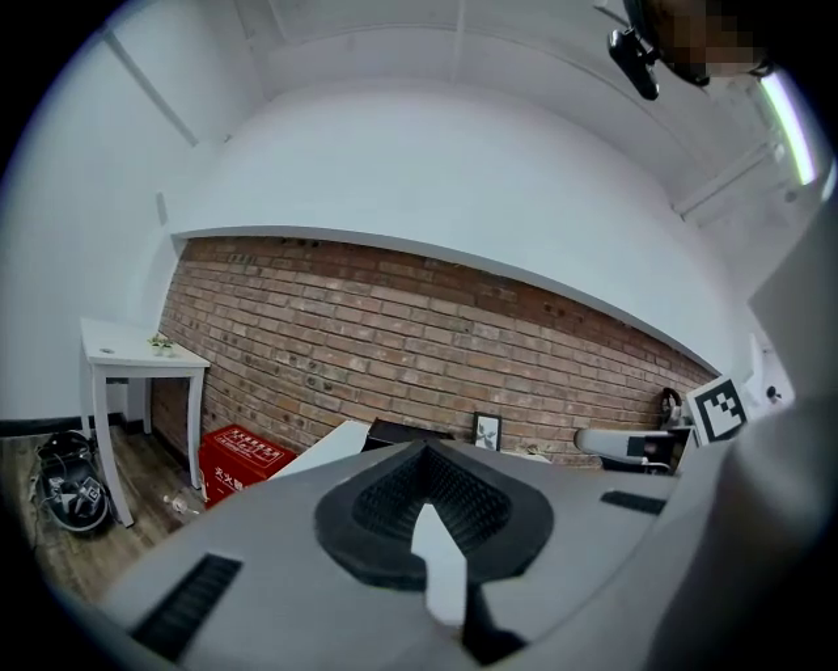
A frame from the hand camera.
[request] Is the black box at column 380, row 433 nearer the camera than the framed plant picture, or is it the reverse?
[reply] black box
